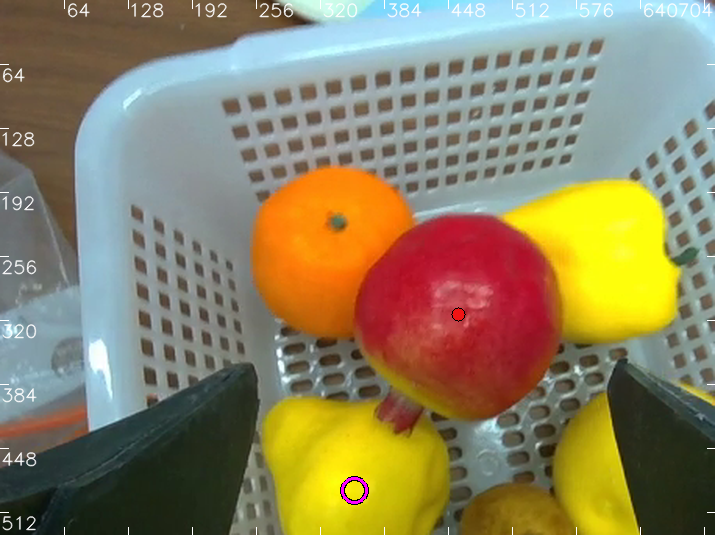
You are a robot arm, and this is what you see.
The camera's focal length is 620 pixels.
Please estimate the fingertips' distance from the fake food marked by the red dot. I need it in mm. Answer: 34
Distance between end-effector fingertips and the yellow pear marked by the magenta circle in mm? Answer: 89
